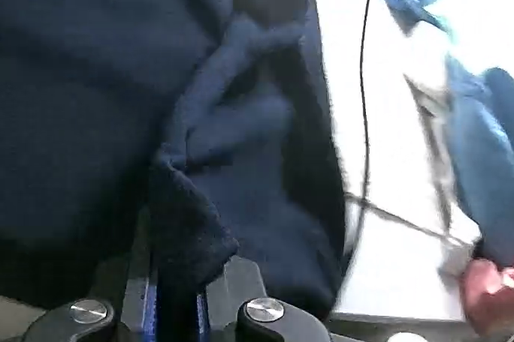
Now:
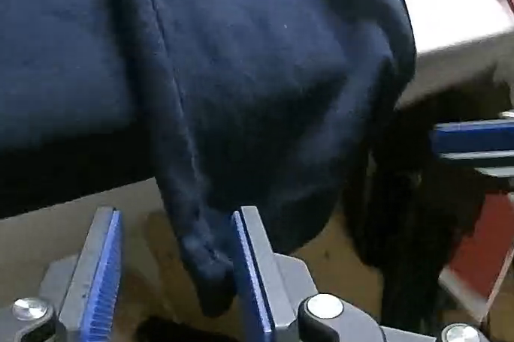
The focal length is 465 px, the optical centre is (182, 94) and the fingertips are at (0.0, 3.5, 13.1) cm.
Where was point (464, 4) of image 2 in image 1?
[408, 284]
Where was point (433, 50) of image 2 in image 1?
[358, 315]
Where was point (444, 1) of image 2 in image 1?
[388, 274]
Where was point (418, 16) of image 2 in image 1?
[351, 281]
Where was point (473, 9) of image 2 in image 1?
[416, 291]
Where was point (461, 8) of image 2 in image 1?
[403, 286]
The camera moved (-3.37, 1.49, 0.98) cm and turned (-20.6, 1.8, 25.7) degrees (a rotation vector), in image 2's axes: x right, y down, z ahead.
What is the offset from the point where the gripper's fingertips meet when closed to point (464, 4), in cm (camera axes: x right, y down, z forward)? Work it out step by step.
In image 1: (408, 284)
Lens distortion: too large to triangulate
Estimated depth ≈ 25.8 cm
Right of the camera ≈ 18.3 cm
Down from the camera ≈ -5.8 cm
From the fingertips = (right, down, depth) − fingertips = (18.3, -5.8, 25.8) − (0.0, 3.5, 13.1) = (18.3, -9.3, 12.7) cm
Would closing now pinch that exact spot? no
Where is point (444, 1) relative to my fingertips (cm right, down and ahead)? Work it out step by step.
In image 1: (388, 274)
Lens distortion: too large to triangulate
Estimated depth ≈ 24.7 cm
Right of the camera ≈ 16.0 cm
Down from the camera ≈ -5.6 cm
From the fingertips = (right, down, depth) − fingertips = (16.0, -5.6, 24.7) − (0.0, 3.5, 13.1) = (16.0, -9.1, 11.6) cm
Would closing now pinch that exact spot? no
